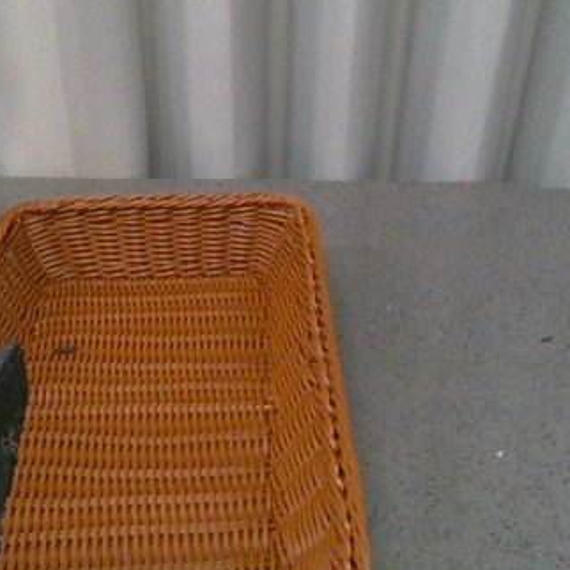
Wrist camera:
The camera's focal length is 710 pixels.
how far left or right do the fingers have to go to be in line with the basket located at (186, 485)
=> Roughly 4.1 centimeters to the left.
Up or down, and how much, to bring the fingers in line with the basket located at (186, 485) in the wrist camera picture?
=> Go 26.4 centimeters down.
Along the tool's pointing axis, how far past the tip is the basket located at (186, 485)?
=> About 18.4 centimeters along the axis.
